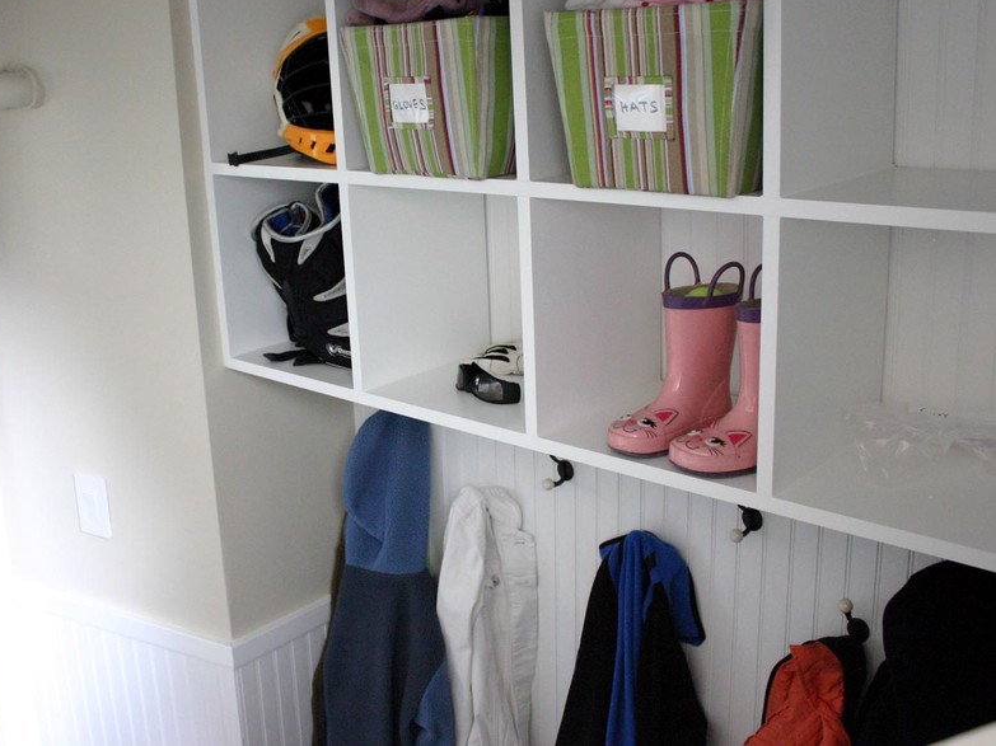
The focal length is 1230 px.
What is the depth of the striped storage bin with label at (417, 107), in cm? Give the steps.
Edge pixels: (351, 94), (512, 94)
Physical span ≈ 21.9 cm
Span in the image = 512 - 351 = 161 px
Distance from the camera = focal length · physical span / span in the image = 1230 · 21.9 / 161 = 167.3 cm
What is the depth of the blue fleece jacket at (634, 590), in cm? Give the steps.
Edge pixels: (634, 530), (639, 745)
Physical span ≈ 33.1 cm
Span in the image = √((639 - 634)² + (745 - 530)²) = 215 px
Distance from the camera = focal length · physical span / span in the image = 1230 · 33.1 / 215 = 189.4 cm
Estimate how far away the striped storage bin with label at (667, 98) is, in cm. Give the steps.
Edge pixels: (556, 95), (762, 95)
Physical span ≈ 23.7 cm
Span in the image = 762 - 556 = 206 px
Distance from the camera = focal length · physical span / span in the image = 1230 · 23.7 / 206 = 141.5 cm
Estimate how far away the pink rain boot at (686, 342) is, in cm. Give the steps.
Edge pixels: (728, 261), (661, 454)
Physical span ≈ 26.9 cm
Span in the image = √((728 - 661)² + (454 - 261)²) = 204 px
Distance from the camera = focal length · physical span / span in the image = 1230 · 26.9 / 204 = 162.2 cm
